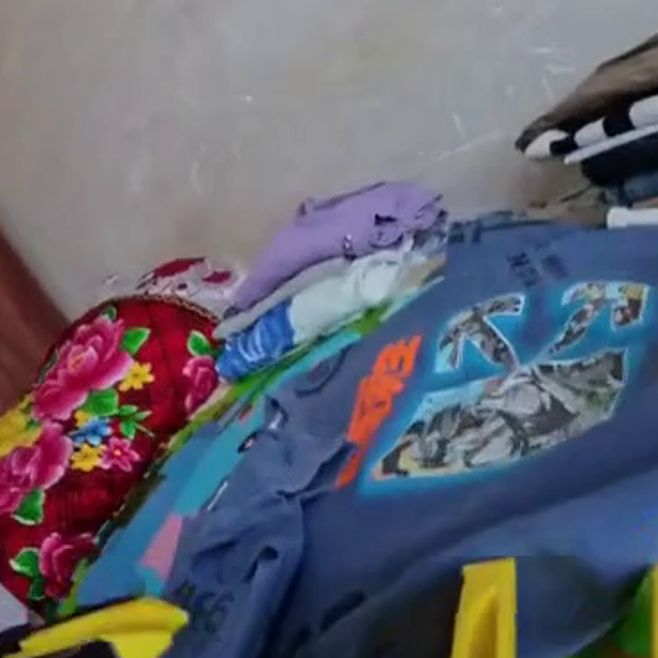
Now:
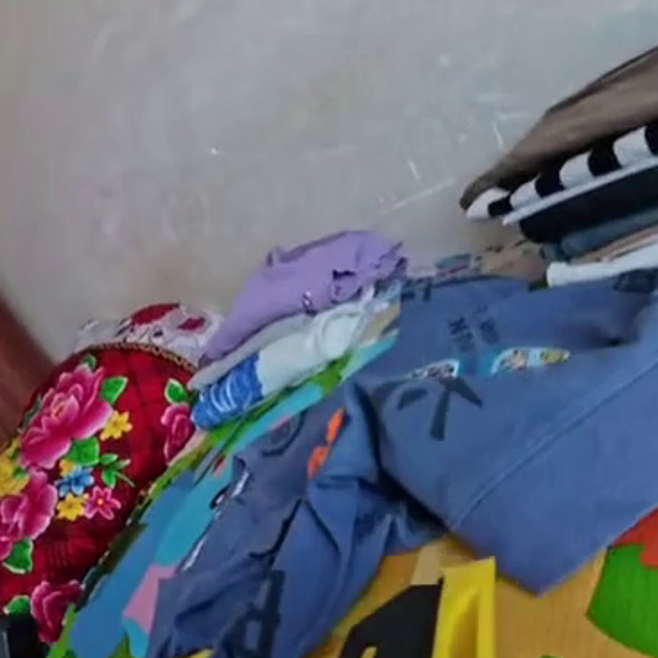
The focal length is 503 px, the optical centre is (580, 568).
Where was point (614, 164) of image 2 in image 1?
out of view
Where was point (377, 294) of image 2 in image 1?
[415, 247]
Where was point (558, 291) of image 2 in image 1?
[623, 232]
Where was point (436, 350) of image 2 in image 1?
[496, 286]
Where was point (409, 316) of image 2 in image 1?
[457, 259]
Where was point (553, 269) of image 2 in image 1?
[613, 214]
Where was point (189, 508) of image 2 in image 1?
[212, 456]
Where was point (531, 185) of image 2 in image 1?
[598, 125]
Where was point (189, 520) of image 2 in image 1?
[212, 468]
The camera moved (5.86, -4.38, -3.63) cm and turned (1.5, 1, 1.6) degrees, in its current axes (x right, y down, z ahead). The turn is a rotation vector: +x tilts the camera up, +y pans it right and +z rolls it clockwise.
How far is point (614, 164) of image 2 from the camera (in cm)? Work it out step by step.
Match in image 1: out of view, so can't triangulate
Depth by eye: about 45.8 cm
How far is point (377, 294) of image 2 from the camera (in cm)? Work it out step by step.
Match in image 1: (415, 247)
Lens distortion: too large to triangulate
Depth by eye: about 90.3 cm
